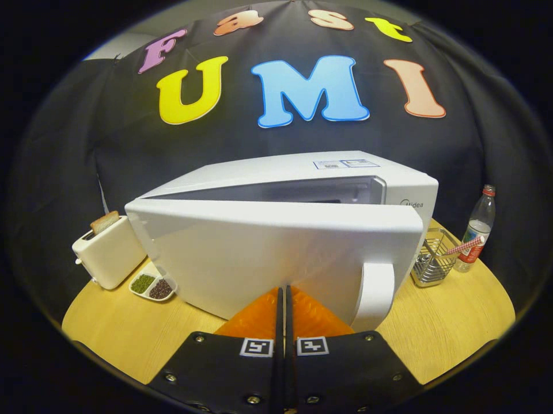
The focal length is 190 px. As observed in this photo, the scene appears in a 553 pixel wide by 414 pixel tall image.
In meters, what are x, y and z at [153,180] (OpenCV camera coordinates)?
(-0.478, -0.121, 0.616)

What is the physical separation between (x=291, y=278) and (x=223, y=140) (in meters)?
0.556

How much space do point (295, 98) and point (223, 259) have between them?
0.548m

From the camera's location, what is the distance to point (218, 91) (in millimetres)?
499

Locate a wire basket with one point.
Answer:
[433,264]

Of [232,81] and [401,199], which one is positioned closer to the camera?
[401,199]

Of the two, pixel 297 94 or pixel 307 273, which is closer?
pixel 307 273

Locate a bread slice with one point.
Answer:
(103, 222)

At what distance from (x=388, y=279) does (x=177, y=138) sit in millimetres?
715

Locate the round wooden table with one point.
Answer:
(442, 328)

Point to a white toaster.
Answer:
(108, 250)

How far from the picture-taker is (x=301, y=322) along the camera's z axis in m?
0.089

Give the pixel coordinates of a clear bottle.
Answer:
(476,230)

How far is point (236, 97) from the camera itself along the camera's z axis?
19.81 inches

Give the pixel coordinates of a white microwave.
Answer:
(315,172)

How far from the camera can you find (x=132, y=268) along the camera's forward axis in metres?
0.404

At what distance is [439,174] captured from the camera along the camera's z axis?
0.435 metres

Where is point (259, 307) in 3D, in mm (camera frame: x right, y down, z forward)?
(-12, 76, 108)

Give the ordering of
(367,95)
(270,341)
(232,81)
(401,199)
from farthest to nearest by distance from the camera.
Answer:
(232,81), (367,95), (401,199), (270,341)

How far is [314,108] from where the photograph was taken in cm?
48.2

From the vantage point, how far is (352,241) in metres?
0.108

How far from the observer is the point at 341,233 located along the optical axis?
0.352ft

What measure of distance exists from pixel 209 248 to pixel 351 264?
116 millimetres
